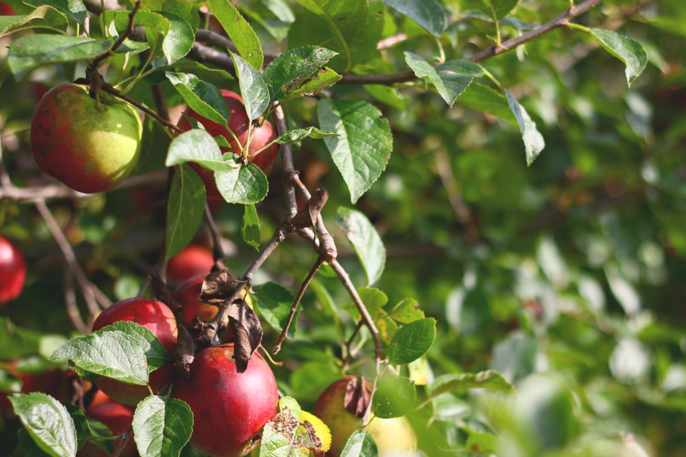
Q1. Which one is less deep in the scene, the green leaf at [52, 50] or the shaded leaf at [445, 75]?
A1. The green leaf is the nearer one.

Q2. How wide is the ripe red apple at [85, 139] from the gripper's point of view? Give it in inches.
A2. Somewhere near 2.9 inches.

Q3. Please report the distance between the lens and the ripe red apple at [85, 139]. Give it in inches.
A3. It's about 19.3 inches away.

